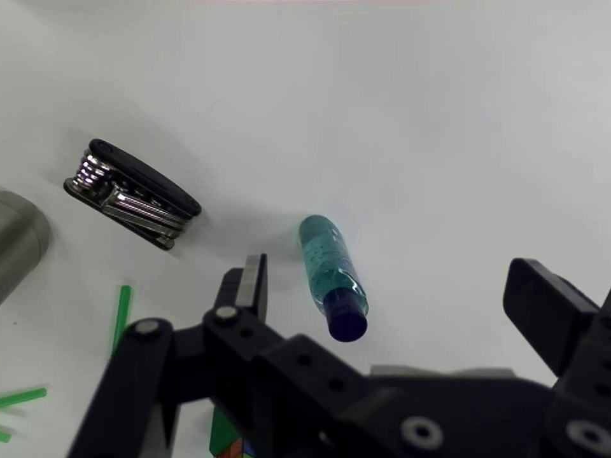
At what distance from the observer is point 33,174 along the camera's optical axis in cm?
31.5

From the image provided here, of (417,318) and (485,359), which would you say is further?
(485,359)

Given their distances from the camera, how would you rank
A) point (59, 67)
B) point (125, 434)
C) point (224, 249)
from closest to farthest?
point (125, 434), point (59, 67), point (224, 249)

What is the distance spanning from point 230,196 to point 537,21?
0.812ft

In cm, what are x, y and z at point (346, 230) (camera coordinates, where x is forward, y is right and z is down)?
(36.0, 3.4, 0.1)

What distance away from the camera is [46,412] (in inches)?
16.49

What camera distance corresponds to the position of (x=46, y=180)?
0.318m

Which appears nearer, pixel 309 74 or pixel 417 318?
pixel 309 74

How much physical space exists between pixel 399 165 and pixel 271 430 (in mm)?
272

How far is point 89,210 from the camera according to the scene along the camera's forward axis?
33.2cm

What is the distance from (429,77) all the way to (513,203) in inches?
5.10

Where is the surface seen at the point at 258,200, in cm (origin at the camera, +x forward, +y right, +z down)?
(34.1, -3.7, -2.3)

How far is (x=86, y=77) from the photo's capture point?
29.0cm

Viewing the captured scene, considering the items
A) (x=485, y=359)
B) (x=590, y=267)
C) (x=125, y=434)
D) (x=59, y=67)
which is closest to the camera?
(x=125, y=434)

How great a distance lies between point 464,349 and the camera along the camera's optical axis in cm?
43.0

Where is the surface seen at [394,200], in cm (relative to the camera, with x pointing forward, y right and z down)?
(35.2, 7.1, -2.3)

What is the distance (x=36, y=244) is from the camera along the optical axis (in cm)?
31.4

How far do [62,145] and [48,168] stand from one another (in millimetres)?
22

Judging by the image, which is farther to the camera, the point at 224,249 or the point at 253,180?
the point at 224,249

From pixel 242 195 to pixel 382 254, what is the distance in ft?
0.423

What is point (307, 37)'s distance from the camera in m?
0.292

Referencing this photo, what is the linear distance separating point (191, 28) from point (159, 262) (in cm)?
18.2

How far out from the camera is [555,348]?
0.443ft
